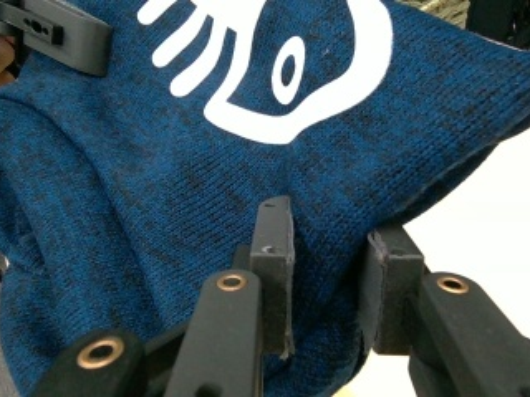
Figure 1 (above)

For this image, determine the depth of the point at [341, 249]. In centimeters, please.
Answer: I'd estimate 8 cm.
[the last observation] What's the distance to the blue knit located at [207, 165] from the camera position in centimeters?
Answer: I'd estimate 12 cm.
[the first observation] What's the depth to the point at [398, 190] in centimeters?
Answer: Close to 8 cm.
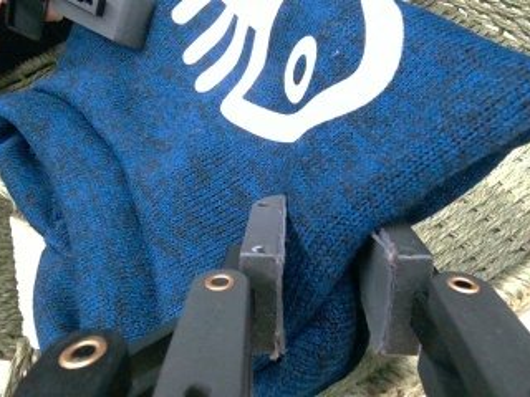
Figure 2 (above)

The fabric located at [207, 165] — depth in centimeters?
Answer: Depth: 13 cm.
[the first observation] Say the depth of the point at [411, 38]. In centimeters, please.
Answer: 8 cm from the camera.
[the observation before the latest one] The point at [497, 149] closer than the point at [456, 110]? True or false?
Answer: False.
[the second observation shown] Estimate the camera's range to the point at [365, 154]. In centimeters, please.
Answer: The point at [365, 154] sits about 9 cm away.
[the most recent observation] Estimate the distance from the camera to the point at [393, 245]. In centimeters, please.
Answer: I'd say 8 cm.
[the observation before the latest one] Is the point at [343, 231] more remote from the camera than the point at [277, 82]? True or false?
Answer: False.
